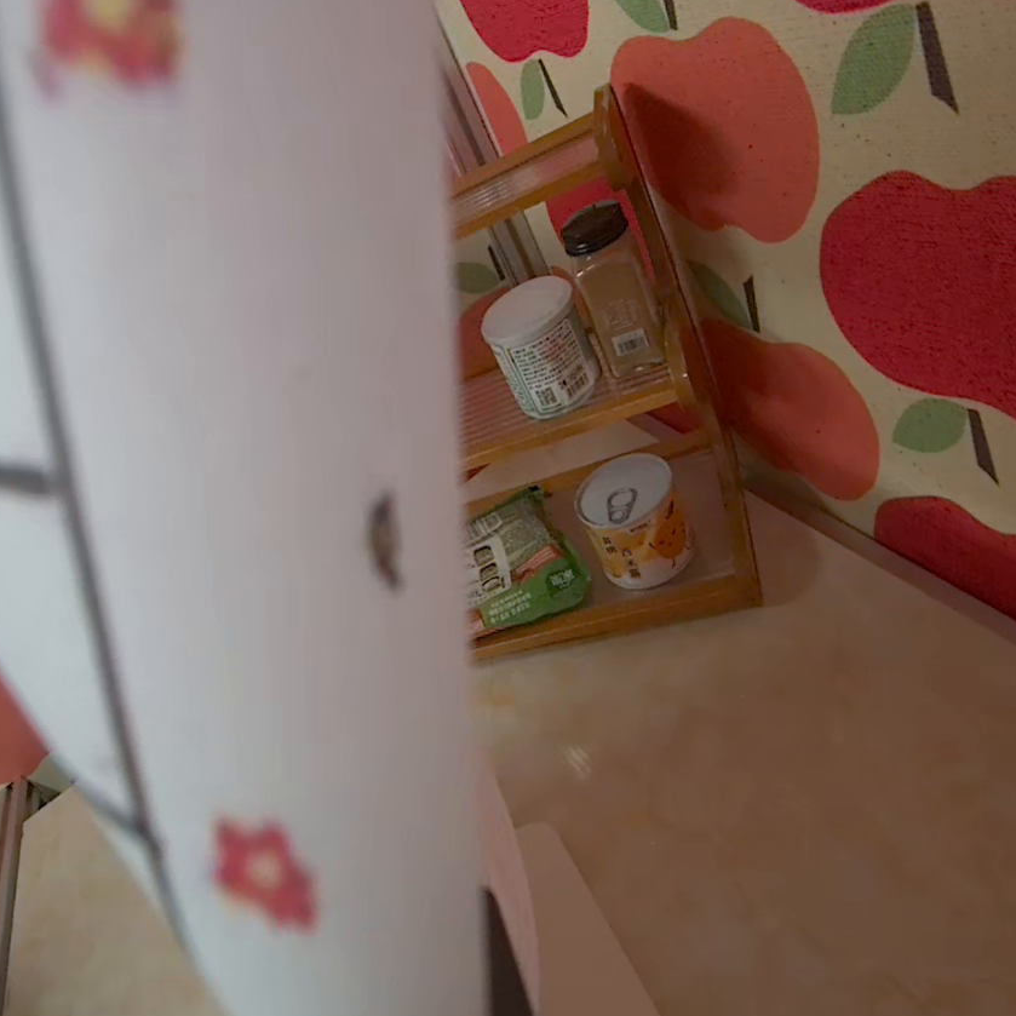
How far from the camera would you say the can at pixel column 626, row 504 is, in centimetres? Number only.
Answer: 60
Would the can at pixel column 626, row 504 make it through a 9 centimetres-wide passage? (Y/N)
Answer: Y
